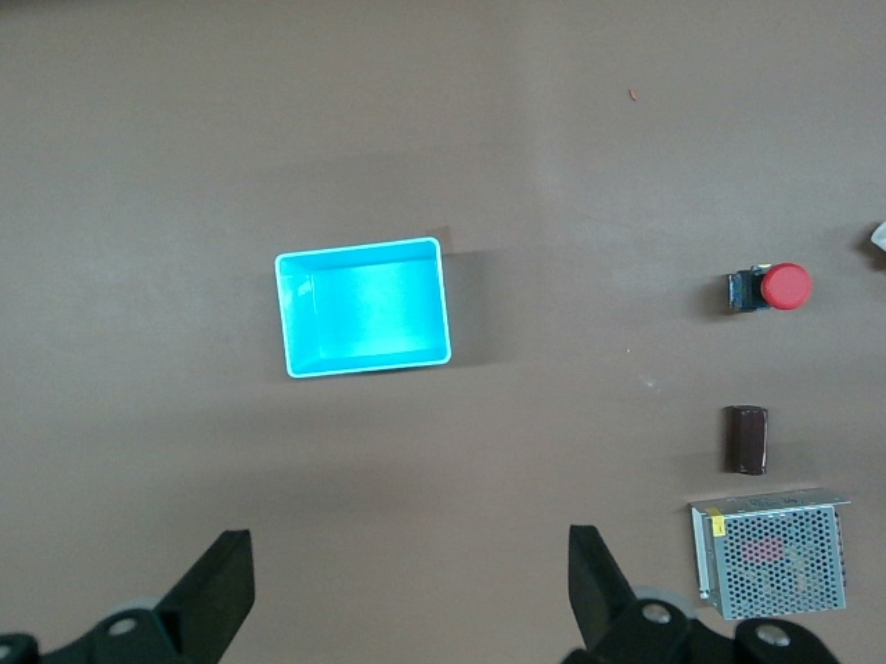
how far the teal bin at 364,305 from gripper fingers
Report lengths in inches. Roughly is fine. About 15 inches.
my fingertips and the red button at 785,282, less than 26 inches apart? Yep.
